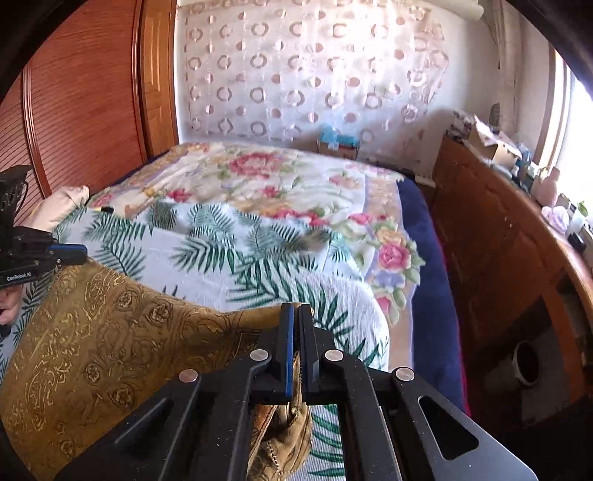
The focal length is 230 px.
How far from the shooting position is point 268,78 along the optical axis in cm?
141.2

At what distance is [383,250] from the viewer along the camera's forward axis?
673 millimetres

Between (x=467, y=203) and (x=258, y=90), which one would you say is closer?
(x=467, y=203)

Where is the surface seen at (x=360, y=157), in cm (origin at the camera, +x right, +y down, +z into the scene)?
(49.9, -74.3, 162.4)

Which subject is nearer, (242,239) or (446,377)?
(446,377)

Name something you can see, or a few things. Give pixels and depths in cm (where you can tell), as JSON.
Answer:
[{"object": "navy sheet", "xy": [434, 296], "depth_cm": 54.7}, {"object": "cloth", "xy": [111, 333]}, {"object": "wooden wardrobe", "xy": [85, 93]}]

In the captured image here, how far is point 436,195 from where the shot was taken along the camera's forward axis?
1539 millimetres

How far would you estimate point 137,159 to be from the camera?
100.8 cm

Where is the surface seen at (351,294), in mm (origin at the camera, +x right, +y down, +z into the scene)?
(58, 43, 230)

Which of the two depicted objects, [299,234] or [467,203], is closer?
[299,234]

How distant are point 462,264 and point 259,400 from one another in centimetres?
141.4

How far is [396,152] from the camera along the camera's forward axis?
1.592 meters

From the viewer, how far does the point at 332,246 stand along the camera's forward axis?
564 millimetres

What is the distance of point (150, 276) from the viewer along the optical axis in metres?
0.214

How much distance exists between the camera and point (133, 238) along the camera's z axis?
24.6cm

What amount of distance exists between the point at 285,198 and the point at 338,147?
93.0cm

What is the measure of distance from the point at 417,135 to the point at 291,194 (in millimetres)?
1328

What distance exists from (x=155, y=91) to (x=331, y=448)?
90.00 inches
